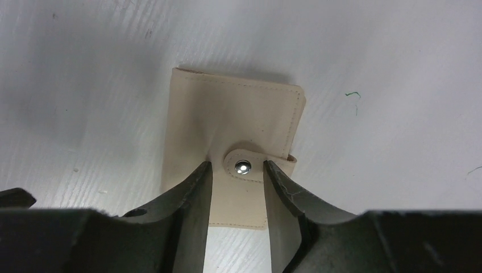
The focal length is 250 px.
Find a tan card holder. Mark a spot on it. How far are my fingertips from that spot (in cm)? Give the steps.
Where the fingertips would meet: pixel (237, 165), depth ~ 15.0 cm
Tan card holder: pixel (235, 116), depth ~ 14.5 cm
Ahead = object depth - fingertip depth = 14.5 - 15.0 = -0.5 cm
Right of the fingertips ~ -0.1 cm
Down from the fingertips ~ -2.9 cm
Distance = sqrt(ahead**2 + right**2 + down**2) = sqrt((-0.5)**2 + (-0.1)**2 + (-2.9)**2) = 2.9 cm
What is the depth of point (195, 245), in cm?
8.9
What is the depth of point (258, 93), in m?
0.140
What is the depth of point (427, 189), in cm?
19.7
